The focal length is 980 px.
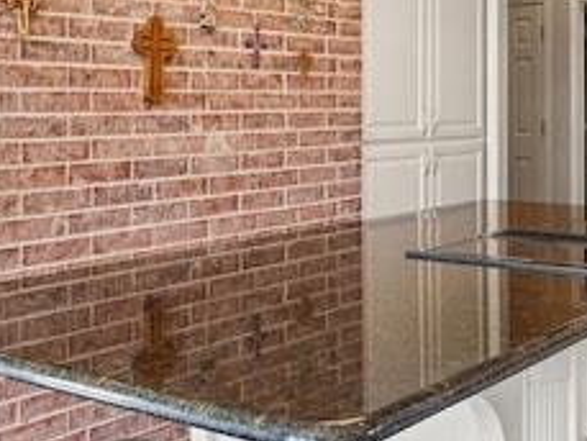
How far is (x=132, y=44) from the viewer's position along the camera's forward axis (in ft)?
10.5

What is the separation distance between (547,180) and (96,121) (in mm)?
4133

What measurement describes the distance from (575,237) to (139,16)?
1.68 metres

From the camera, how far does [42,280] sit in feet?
6.24

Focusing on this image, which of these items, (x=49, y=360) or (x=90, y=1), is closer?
(x=49, y=360)

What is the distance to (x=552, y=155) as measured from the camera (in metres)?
6.49

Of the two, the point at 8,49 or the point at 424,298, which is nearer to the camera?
the point at 424,298

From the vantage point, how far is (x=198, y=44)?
3439 millimetres

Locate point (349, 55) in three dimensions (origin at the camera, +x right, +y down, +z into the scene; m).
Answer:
(0.24, -0.71, 4.14)

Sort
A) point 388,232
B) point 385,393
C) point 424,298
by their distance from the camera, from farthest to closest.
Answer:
point 388,232 → point 424,298 → point 385,393

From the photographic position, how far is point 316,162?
3.99 meters

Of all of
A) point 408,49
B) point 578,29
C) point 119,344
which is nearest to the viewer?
point 119,344

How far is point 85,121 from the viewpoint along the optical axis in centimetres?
311

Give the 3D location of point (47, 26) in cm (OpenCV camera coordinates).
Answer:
(-72, -58, 298)

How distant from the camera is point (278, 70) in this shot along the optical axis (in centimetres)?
377

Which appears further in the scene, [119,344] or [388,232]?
[388,232]

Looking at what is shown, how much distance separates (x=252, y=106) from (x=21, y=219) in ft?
3.36

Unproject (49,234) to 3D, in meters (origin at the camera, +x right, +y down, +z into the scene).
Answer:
(-0.71, 0.03, 3.06)

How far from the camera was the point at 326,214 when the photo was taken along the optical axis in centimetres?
408

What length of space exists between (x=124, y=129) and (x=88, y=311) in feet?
5.49

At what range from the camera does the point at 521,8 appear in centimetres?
648

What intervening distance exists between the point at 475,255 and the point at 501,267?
0.41 ft

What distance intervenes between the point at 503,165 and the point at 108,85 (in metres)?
2.63
